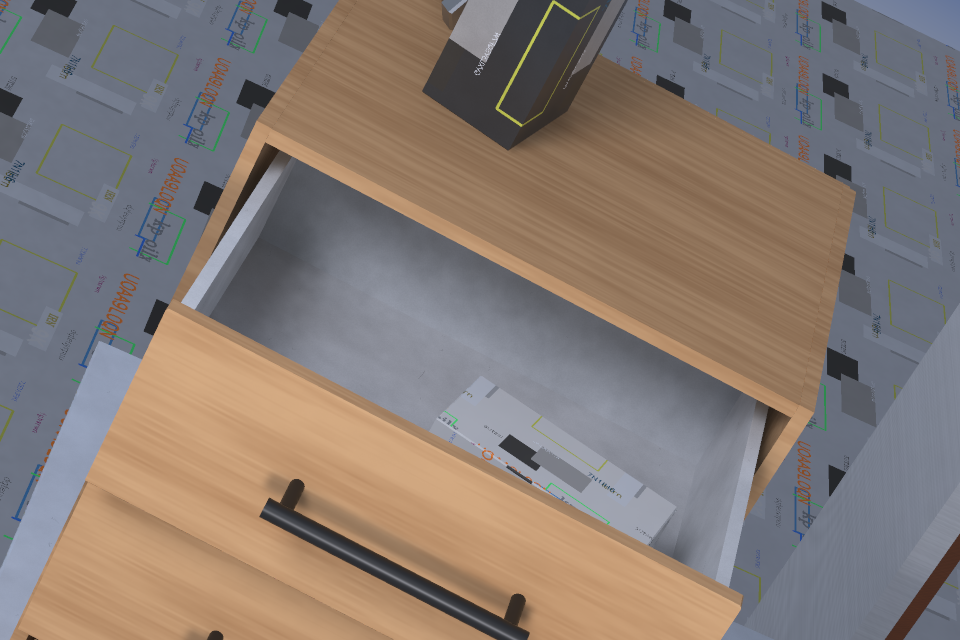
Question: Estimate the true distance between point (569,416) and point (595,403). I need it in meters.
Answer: around 0.02 m

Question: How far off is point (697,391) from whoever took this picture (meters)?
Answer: around 1.65 m

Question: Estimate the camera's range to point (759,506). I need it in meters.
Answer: around 4.34 m

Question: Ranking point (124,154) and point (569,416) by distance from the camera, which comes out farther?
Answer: point (124,154)

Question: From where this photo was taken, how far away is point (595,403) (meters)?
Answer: around 1.67 m

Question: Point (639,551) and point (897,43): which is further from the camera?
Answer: point (897,43)

